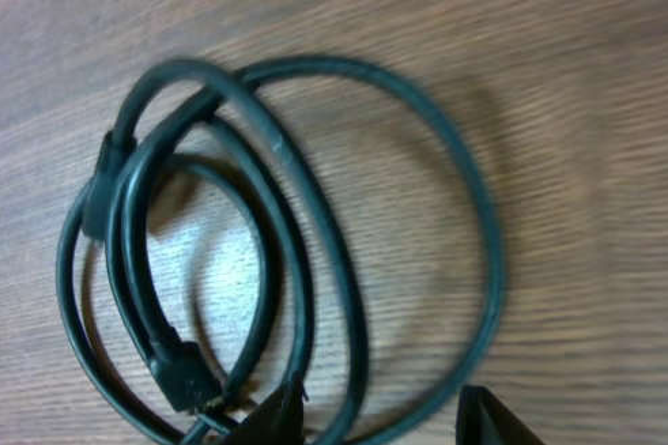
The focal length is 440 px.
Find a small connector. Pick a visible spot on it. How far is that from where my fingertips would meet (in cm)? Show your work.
Where the fingertips would meet: at (384, 406), depth ≈ 9.5 cm
Small connector: at (189, 385), depth ≈ 14.1 cm
Forward = object depth - fingertip depth = 14.1 - 9.5 = 4.6 cm
Right of the fingertips ≈ -6.3 cm
Down from the fingertips ≈ 1.1 cm
Straight-line distance = √(forward² + right² + down²) = √(4.6² + (-6.3)² + 1.1²) = 7.9 cm
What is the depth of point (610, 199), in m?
0.118
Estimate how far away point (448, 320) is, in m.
0.131
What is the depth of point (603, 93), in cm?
11.9
